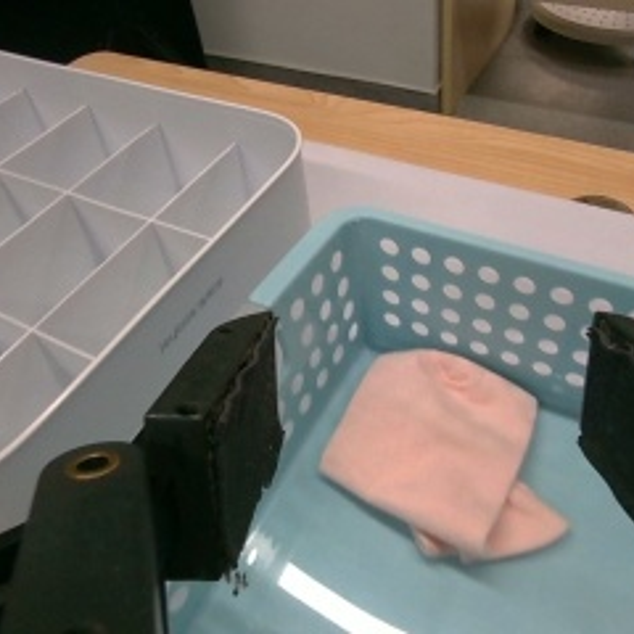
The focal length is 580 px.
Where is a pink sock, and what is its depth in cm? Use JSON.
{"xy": [437, 445], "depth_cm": 24.2}
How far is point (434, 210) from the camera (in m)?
0.37
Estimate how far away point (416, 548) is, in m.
0.23
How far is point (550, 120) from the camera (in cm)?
149.2
